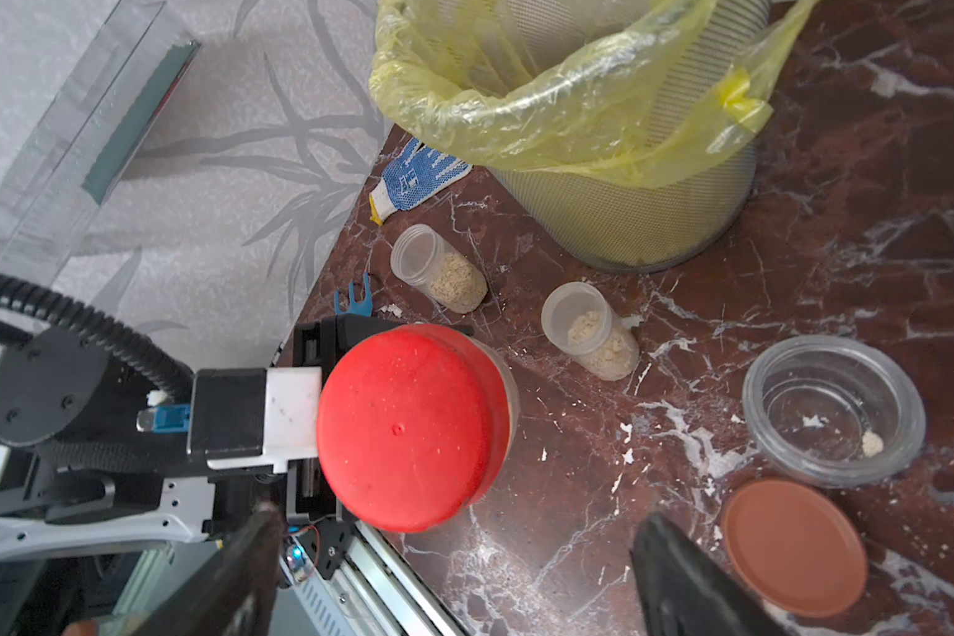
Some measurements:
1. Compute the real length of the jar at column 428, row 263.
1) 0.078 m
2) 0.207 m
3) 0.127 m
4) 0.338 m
3
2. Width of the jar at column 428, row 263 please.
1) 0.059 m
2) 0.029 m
1
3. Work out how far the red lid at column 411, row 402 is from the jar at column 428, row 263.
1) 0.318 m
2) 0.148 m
1
